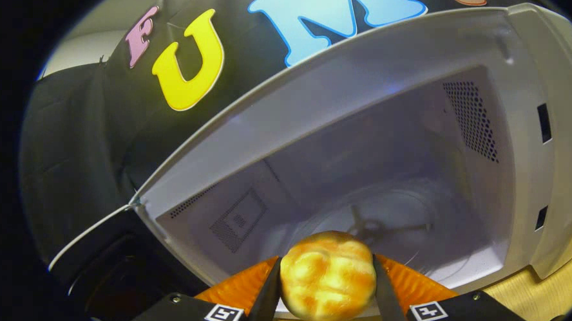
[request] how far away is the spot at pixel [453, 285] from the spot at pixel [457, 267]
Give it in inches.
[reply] 0.8
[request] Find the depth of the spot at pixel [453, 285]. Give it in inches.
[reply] 3.6
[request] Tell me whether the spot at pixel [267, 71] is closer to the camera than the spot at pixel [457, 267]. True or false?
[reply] False
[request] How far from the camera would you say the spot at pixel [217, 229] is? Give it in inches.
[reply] 8.5
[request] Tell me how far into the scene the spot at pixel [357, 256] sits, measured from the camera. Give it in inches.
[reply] 4.4
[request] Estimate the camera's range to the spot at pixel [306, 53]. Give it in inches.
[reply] 15.6
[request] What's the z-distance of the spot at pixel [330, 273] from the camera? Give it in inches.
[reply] 4.0
